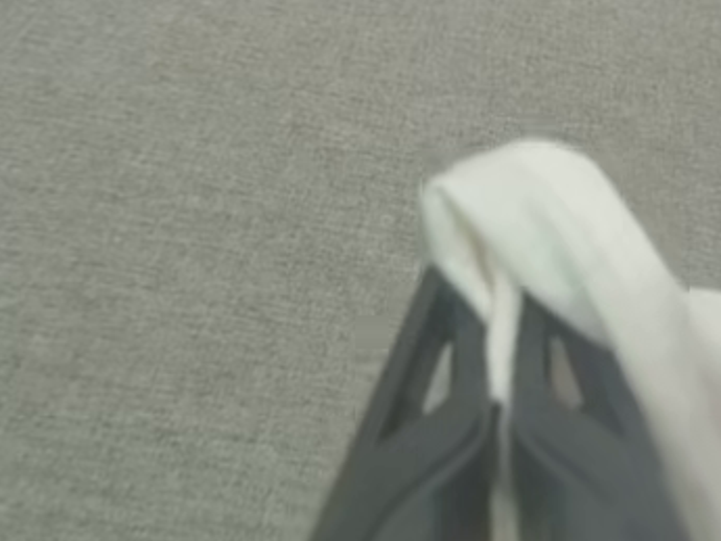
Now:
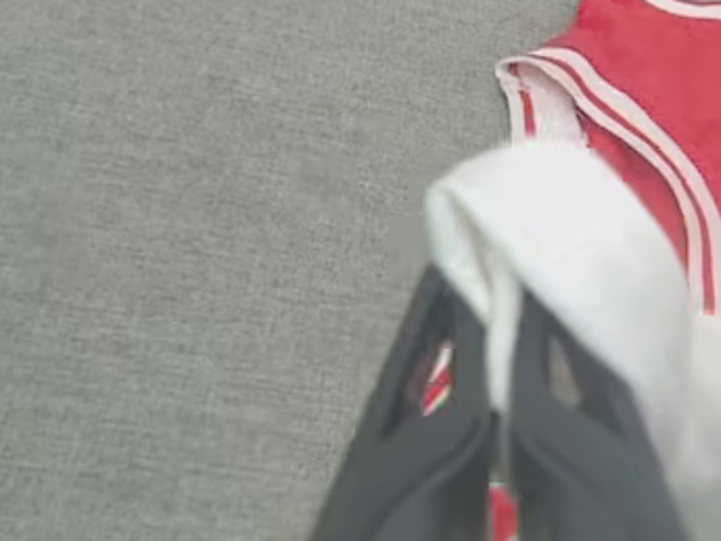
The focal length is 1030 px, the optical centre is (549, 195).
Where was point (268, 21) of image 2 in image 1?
[363, 67]
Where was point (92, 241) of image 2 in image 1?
[142, 306]
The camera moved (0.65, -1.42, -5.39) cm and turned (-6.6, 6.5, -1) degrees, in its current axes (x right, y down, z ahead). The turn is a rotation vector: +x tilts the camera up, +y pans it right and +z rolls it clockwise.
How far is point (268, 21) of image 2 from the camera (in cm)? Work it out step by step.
Same point in image 1: (363, 67)
Lens distortion: small
Without the rotation = (363, 67) rotated by (6.6, -6.5, 1) degrees = (237, -66)
Shift in y = -66 - 21 = -87 px
Pixels from centre = -66 - 195 = -261 px
Depth = (focal length * move down - pixels from centre * move ahead) / shift = (1030 * (-1.42) - (-261) * (-5.39)) / (-87) = (-1462.6 - 1406.79) / (-87) = -2869.39 / (-87) = 33.0 cm
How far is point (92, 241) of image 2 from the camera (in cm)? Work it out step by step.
Same point in image 1: (142, 306)
Lens distortion: small
Without the rotation = (142, 306) rotated by (6.6, -6.5, 1) degrees = (2, 181)
Shift in x = 2 - 92 = -90 px
Pixels from centre = 2 - 549 = -547 px
Depth = (focal length * move right - pixels from centre * move ahead) / shift = (1030 * 0.65 - (-547) * (-5.39)) / (-90) = (669.5 - 2948.33) / (-90) = -2278.83 / (-90) = 25.3 cm
